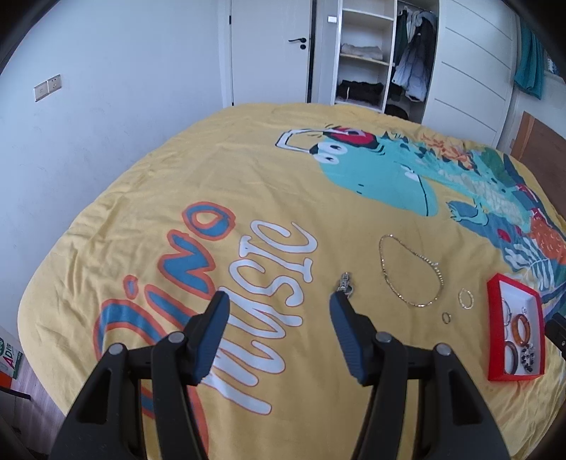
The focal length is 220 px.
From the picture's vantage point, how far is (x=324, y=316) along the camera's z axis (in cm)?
26.7

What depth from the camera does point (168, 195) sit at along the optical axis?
430 mm

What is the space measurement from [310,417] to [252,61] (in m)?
2.33

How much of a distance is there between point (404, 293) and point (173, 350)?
1.054 feet

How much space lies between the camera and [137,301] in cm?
25.7

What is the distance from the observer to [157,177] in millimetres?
493

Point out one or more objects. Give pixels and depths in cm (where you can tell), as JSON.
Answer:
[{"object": "small ring", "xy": [446, 317]}, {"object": "red-rimmed jewelry box", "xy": [495, 354]}, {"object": "thin gold hoop", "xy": [465, 299]}, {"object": "gold chain necklace", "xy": [410, 271]}, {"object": "small silver trinket", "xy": [345, 284], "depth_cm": 30.0}, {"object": "yellow bedspread", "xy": [269, 184], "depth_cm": 44.5}]

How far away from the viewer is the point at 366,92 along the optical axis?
48.42 inches

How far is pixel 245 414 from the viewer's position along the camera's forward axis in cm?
17.3

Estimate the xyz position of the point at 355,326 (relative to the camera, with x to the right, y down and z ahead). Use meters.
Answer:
(0.032, 0.037, 0.082)

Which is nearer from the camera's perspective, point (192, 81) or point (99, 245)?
point (99, 245)

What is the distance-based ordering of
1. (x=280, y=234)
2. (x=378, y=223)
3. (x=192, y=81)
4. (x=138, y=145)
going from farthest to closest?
(x=192, y=81), (x=138, y=145), (x=378, y=223), (x=280, y=234)

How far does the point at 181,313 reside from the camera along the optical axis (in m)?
0.25

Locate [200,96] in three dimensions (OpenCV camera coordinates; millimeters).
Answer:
(-739, -1320, 1612)

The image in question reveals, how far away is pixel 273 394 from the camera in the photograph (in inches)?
7.60

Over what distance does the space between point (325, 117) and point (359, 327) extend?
0.96m

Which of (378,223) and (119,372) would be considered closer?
(119,372)

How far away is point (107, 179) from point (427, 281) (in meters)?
1.58
